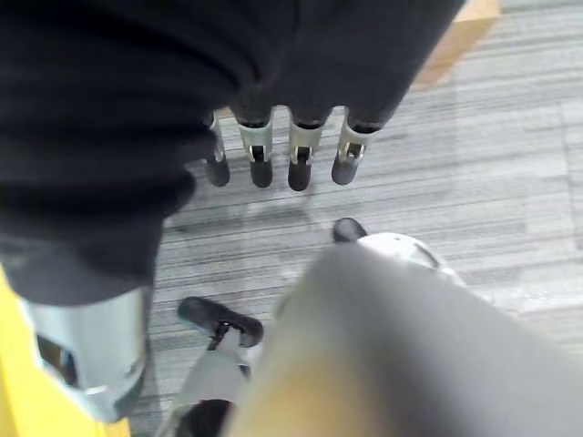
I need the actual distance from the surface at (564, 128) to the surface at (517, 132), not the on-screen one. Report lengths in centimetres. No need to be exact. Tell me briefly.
9 centimetres
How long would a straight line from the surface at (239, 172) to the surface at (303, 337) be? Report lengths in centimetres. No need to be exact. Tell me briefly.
About 47 centimetres, straight-line.
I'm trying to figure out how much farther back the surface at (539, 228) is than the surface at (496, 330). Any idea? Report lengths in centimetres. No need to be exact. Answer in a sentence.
That's about 41 centimetres.
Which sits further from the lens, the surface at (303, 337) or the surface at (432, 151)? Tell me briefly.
Farther: the surface at (432, 151)
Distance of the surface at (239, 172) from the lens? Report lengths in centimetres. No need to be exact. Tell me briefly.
Roughly 57 centimetres.
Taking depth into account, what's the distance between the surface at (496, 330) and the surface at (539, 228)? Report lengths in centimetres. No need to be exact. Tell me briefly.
Approximately 57 centimetres.
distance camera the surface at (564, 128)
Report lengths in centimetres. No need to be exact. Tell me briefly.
Approximately 54 centimetres.
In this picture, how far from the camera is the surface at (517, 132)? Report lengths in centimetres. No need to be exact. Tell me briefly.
Somewhere near 54 centimetres.
